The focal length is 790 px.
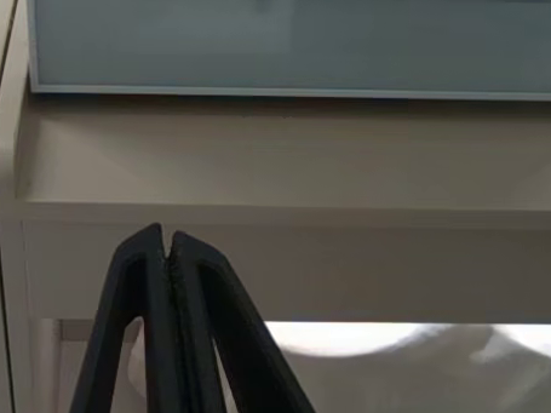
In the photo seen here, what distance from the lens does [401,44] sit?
53.0 centimetres

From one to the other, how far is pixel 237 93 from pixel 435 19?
0.407 feet

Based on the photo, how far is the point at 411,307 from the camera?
20.86 inches

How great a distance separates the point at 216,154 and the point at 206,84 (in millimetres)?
53

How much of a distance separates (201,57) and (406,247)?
0.17 meters

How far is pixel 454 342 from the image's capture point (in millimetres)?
769

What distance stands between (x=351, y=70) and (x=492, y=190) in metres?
0.11

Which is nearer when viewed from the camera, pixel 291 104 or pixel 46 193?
pixel 46 193

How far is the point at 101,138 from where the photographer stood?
48.7cm

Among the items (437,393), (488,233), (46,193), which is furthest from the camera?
(437,393)

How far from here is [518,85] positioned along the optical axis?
562 millimetres

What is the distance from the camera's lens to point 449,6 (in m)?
0.52

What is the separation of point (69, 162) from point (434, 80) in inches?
9.45

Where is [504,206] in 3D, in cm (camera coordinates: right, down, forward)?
(12.6, 0.2, 49.3)

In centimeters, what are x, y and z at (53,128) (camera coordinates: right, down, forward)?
(-13.9, -4.9, 48.9)

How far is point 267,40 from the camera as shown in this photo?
0.51 meters

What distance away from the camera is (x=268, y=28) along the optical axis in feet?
1.66

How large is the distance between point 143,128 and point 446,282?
210mm

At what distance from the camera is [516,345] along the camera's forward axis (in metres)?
0.77

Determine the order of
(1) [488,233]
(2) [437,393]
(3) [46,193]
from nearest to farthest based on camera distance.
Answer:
(3) [46,193] → (1) [488,233] → (2) [437,393]

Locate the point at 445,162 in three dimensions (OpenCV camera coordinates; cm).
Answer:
(9.9, -2.5, 52.1)

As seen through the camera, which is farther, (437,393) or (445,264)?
(437,393)
